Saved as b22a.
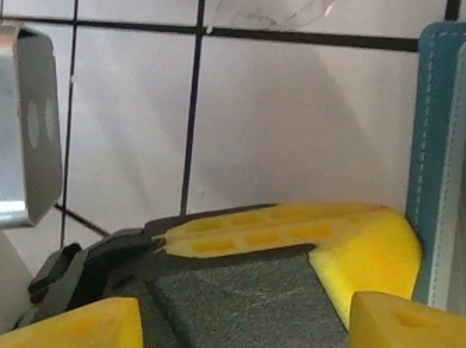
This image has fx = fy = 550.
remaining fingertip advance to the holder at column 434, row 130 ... 5.6 centimetres.
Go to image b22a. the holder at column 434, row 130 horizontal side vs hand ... Right.
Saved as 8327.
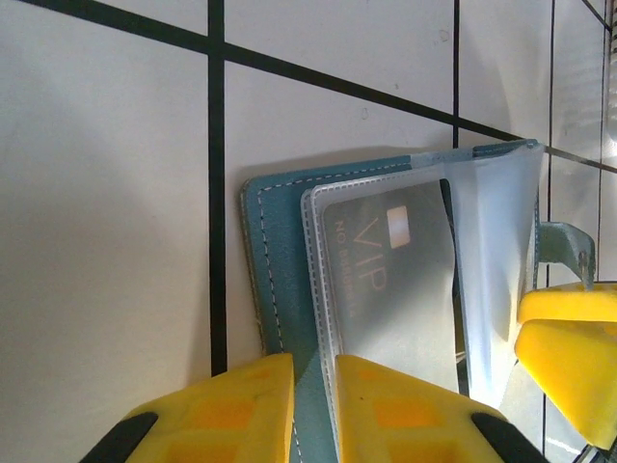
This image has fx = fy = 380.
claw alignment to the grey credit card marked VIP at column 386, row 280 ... Right: 2.0 centimetres and up: 1.5 centimetres.
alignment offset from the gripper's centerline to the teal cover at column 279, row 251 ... Left: 0.8 centimetres and up: 3.0 centimetres.
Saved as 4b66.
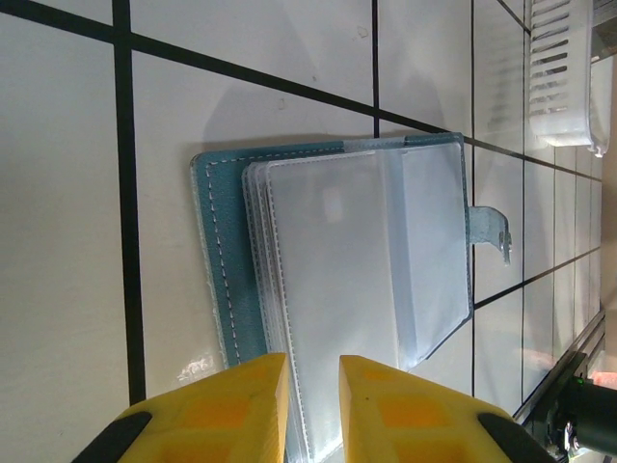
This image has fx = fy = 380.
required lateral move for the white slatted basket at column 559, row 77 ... Right.
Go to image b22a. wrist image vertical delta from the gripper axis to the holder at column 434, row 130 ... Up: 0.8 centimetres.
